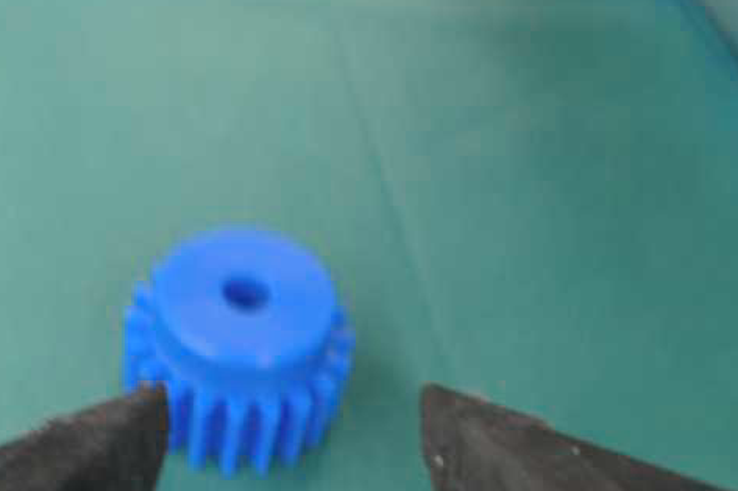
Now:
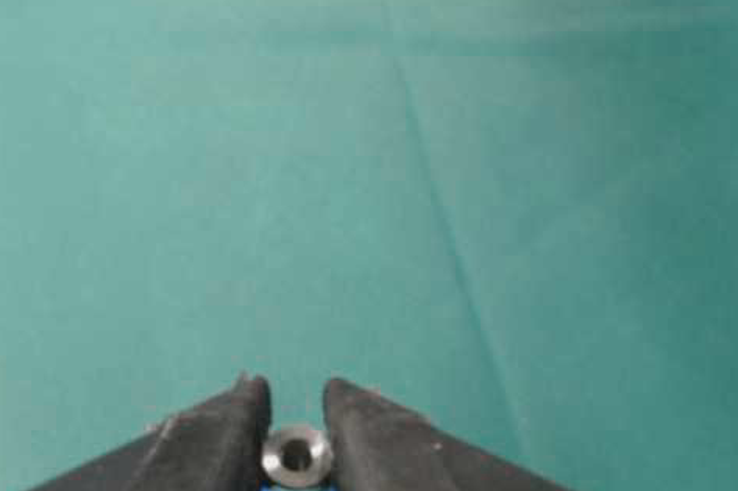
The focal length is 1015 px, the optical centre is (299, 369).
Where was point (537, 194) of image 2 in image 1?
[442, 114]
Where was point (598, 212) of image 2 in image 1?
[489, 130]
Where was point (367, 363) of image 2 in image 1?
[304, 214]
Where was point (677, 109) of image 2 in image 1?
[556, 67]
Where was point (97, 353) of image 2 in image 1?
[93, 191]
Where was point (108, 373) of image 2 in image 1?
[102, 205]
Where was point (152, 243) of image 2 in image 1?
[138, 124]
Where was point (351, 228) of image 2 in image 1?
[295, 126]
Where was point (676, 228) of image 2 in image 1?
[550, 144]
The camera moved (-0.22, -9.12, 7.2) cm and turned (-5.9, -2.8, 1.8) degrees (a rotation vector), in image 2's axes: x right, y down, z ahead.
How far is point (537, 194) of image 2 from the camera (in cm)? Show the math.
In image 1: (442, 114)
Lens distortion: small
Corrected for the turn = (442, 114) rotated by (5.9, 2.8, -1.8) degrees = (488, -8)
Shift in y = -8 − 194 = -202 px
Pixels from centre = -8 − 369 = -377 px
Depth = (focal length × move down − pixels from centre × move ahead) / shift = (1015 × (-9.12) − (-377) × 7.2) / (-202) = (-9256.8 − (-2714.4)) / (-202) = -6542.4 / (-202) = 32.4 cm
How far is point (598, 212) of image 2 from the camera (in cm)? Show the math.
In image 1: (489, 130)
Lens distortion: small
Corrected for the turn = (489, 130) rotated by (5.9, 2.8, -1.8) degrees = (538, 6)
Shift in y = 6 − 212 = -206 px
Pixels from centre = 6 − 369 = -363 px
Depth = (focal length × move down − pixels from centre × move ahead) / shift = (1015 × (-9.12) − (-363) × 7.2) / (-206) = (-9256.8 − (-2613.6)) / (-206) = -6643.2 / (-206) = 32.2 cm
